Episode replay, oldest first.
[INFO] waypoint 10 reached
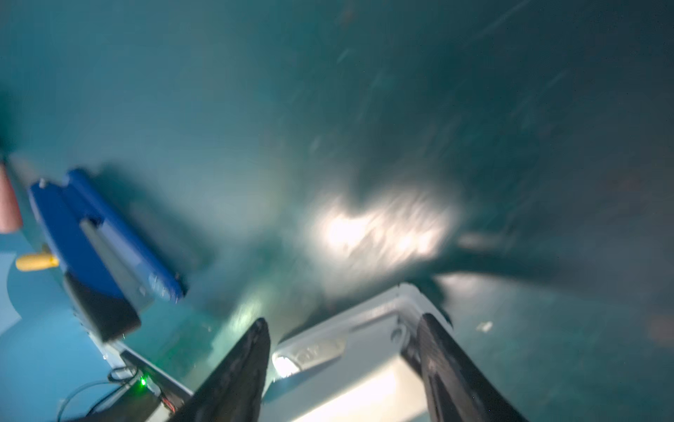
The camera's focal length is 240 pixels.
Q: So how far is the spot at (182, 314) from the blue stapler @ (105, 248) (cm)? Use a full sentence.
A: Going straight from the spot at (182, 314) to the blue stapler @ (105, 248) covers 9.7cm.
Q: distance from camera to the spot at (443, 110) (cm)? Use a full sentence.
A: The distance from the camera to the spot at (443, 110) is 7.8cm.
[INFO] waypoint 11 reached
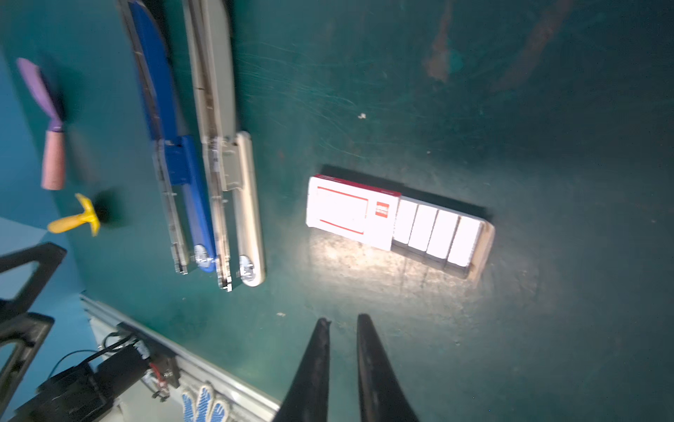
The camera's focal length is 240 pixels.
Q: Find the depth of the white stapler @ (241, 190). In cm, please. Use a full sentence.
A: Seen from the camera, the white stapler @ (241, 190) lies at a depth of 22.2cm.
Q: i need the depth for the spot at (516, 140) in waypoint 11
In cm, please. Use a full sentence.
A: The camera is separated from the spot at (516, 140) in waypoint 11 by 12.9cm.
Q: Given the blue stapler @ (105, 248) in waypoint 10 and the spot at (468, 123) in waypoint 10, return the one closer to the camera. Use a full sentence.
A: In the depth comparison of the blue stapler @ (105, 248) in waypoint 10 and the spot at (468, 123) in waypoint 10, the closer one is the spot at (468, 123) in waypoint 10.
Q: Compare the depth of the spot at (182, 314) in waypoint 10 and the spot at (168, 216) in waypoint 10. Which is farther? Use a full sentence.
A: Depth comparison of the spot at (182, 314) in waypoint 10 and the spot at (168, 216) in waypoint 10: the farther is the spot at (182, 314) in waypoint 10.
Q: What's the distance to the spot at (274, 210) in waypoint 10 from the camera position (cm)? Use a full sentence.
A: The camera sees the spot at (274, 210) in waypoint 10 at a depth of 13.0cm.
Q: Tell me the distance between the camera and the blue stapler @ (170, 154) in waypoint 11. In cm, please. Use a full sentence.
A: The depth of the blue stapler @ (170, 154) in waypoint 11 is 23.9cm.
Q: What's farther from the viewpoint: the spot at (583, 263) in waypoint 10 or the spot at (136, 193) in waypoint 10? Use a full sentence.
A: Of the spot at (583, 263) in waypoint 10 and the spot at (136, 193) in waypoint 10, the one farther from the camera is the spot at (136, 193) in waypoint 10.
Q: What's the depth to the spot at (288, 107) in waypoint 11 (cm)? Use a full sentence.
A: Looking through the camera, the spot at (288, 107) in waypoint 11 is about 19.0cm away.
